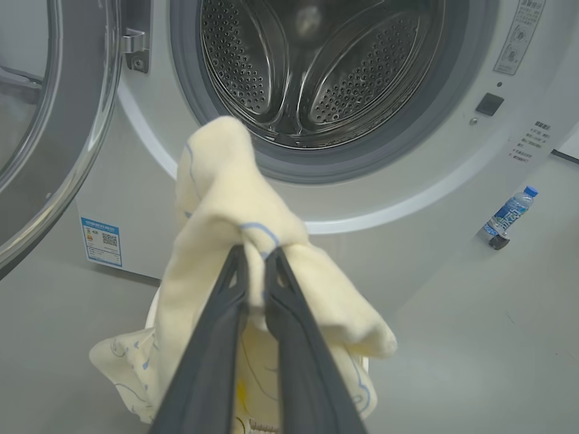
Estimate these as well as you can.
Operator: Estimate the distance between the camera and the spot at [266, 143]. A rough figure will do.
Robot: 414 millimeters
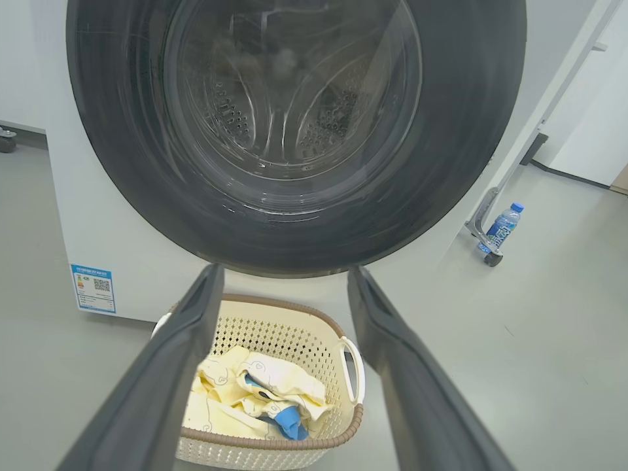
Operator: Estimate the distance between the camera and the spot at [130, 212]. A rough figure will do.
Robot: 436 millimeters
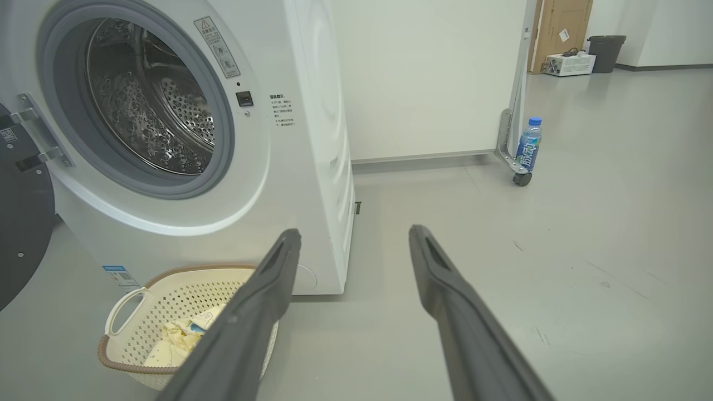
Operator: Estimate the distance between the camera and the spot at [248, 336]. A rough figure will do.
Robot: 68 millimeters
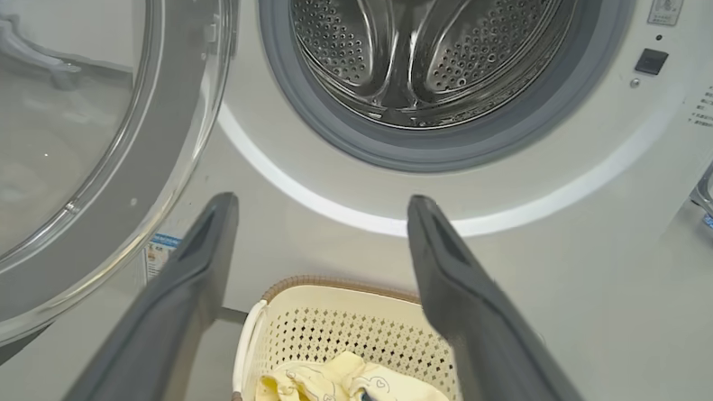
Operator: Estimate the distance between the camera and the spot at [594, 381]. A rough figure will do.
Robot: 716 millimeters
